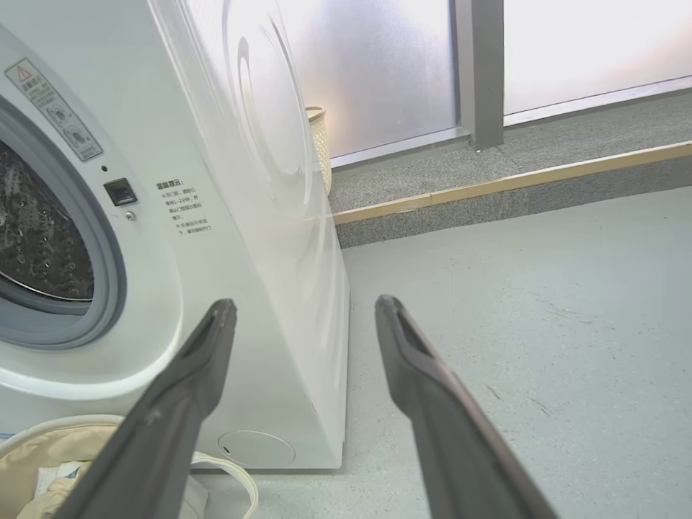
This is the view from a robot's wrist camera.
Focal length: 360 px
**Question:** Quick one: depth of the raised ledge seen at (530, 181), in centimeters?
**Answer:** 94.4cm

**Question:** how far between the raised ledge seen at (530, 181) and the point at (329, 270)
In centimeters, please.
**Answer:** 62.5cm

**Question:** Which one is closer up, the point at (472, 94) or the point at (448, 404)?
**Answer:** the point at (448, 404)

**Question:** Give me the direct distance from the point at (497, 396) to the point at (461, 128). In centimeters, please.
**Answer:** 90.5cm

**Question:** I need to know which of the point at (58, 389) and the point at (497, 396) is farther from the camera.
**Answer:** the point at (497, 396)

